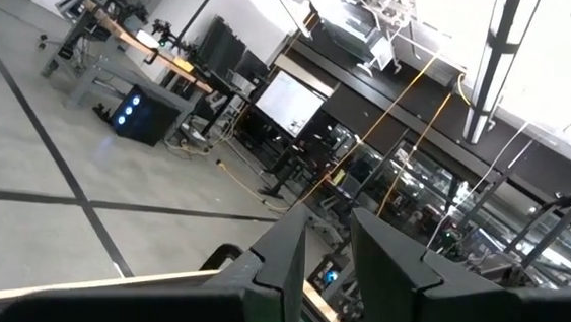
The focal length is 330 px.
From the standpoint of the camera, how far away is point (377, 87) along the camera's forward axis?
5056 mm

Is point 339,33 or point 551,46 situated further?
point 339,33

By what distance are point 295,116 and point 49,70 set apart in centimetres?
325.8

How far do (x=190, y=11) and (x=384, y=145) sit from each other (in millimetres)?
3139

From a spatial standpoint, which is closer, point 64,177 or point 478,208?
point 64,177

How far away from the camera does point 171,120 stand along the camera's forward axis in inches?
130.40

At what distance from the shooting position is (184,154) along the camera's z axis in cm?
379.9

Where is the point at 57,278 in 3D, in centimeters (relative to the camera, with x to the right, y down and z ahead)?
(-98.0, 50.6, 142.9)

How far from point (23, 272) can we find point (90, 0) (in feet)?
8.323

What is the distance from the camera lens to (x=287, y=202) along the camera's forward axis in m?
4.920

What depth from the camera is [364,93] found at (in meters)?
5.106

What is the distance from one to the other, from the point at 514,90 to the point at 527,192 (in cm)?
138.8

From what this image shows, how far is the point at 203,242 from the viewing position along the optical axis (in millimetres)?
2496

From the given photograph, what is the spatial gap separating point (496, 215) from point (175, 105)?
4.180 m

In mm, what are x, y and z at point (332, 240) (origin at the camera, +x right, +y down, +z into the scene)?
(678, 1143, 4716)

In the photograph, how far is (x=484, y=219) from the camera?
13.894 ft

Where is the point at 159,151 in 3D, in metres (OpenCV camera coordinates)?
(-1.273, -0.092, 3.381)

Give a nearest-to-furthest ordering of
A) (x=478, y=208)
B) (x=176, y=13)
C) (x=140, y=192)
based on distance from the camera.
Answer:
(x=140, y=192) → (x=176, y=13) → (x=478, y=208)

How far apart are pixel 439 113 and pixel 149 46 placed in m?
3.841

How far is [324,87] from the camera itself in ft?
17.464

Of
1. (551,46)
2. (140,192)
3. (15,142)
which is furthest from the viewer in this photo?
(551,46)

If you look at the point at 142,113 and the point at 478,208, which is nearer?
the point at 142,113

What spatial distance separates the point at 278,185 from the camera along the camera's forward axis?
483.1cm
